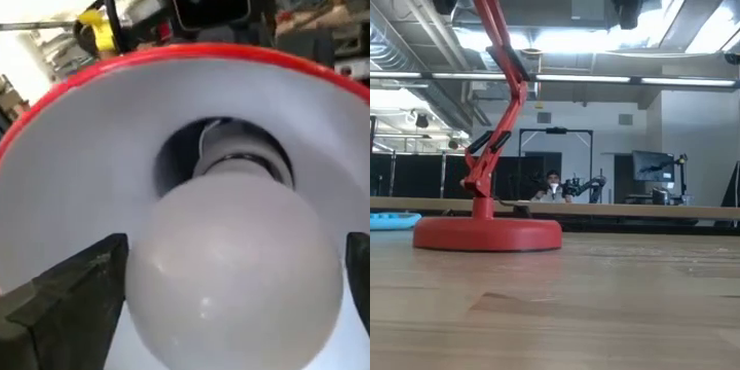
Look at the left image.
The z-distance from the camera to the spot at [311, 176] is 0.118 metres.
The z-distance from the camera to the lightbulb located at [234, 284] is 0.086 metres.
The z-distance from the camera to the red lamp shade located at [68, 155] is 0.108 metres.
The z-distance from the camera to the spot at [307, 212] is 0.099 metres.
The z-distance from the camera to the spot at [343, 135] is 0.096 metres.
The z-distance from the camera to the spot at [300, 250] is 0.090 metres.
